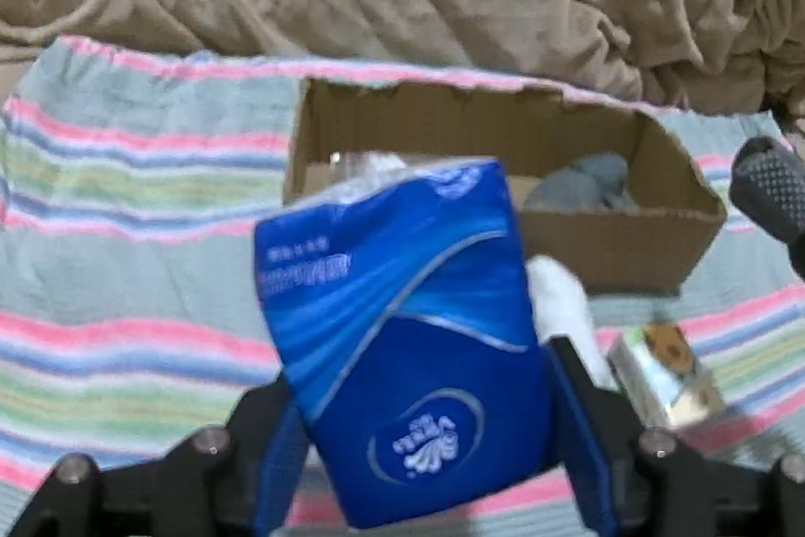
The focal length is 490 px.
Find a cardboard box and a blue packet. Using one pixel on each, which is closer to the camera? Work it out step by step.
Cardboard box: at (650, 247), depth ≈ 26.4 cm
Blue packet: at (392, 283), depth ≈ 9.4 cm
Comparison: 9.4 < 26.4
Closer to the camera: blue packet
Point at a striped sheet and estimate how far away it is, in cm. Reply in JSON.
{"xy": [83, 309], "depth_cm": 21.6}
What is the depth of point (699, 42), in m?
0.483
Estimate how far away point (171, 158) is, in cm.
32.0
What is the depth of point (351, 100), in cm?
31.1
